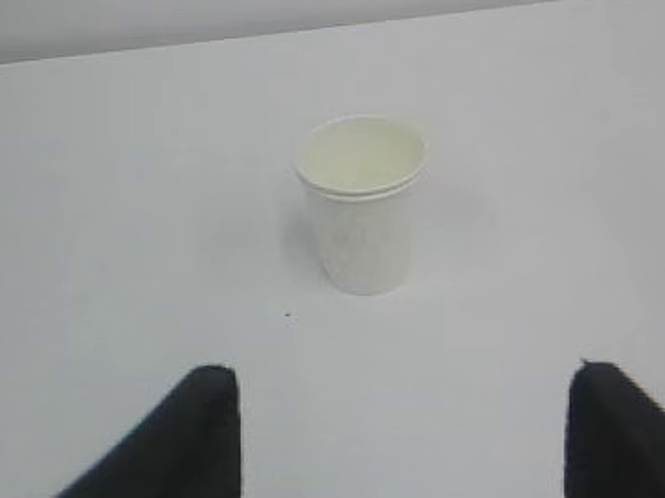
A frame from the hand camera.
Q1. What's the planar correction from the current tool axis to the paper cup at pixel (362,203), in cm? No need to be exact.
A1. 2 left, 10 down

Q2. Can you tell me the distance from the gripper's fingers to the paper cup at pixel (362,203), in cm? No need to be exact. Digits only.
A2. 36

